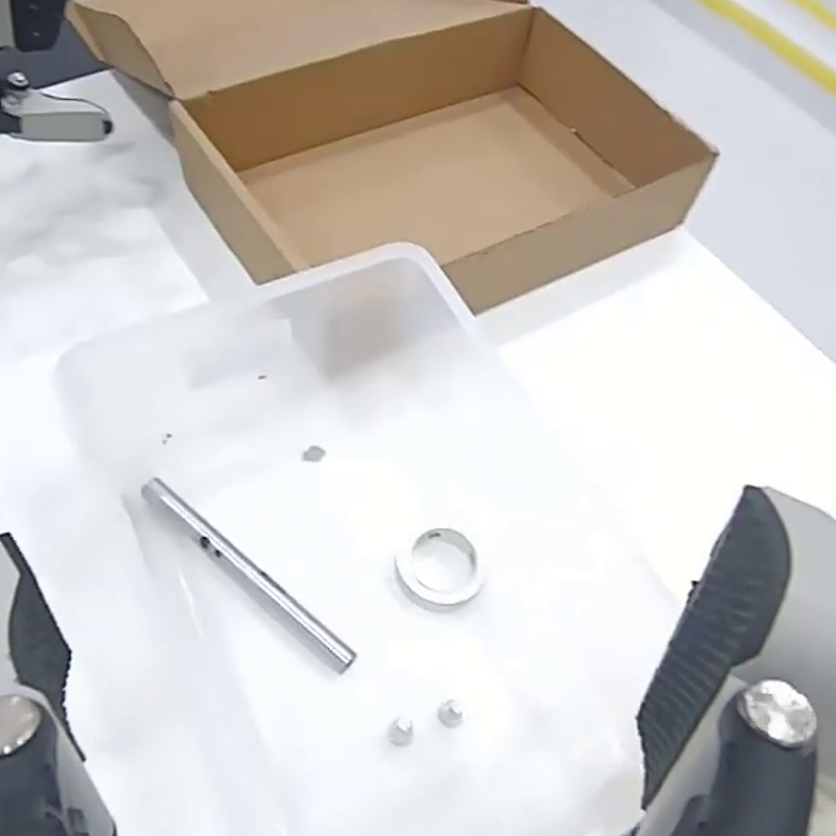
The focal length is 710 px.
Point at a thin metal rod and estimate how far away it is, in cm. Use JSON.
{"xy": [158, 491], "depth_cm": 38.5}
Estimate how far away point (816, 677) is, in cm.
7.9
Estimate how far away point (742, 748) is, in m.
0.074
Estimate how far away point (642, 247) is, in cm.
54.1
